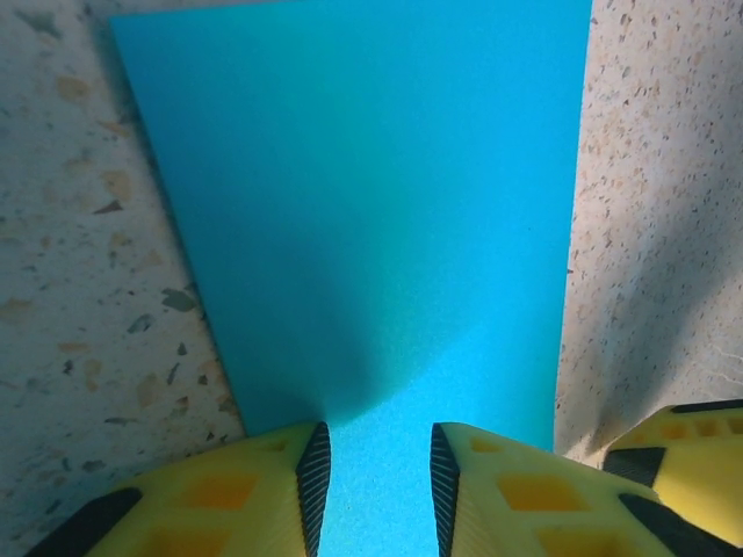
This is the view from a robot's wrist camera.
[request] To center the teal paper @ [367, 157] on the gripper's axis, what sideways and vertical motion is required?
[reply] You'd move 2 millimetres left and 56 millimetres up.
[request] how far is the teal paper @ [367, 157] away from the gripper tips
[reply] Looks like 57 millimetres.
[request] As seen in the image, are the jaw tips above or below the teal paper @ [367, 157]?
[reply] In the image, the jaw tips are below the teal paper @ [367, 157].
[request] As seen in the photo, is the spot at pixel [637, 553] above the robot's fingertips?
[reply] No.
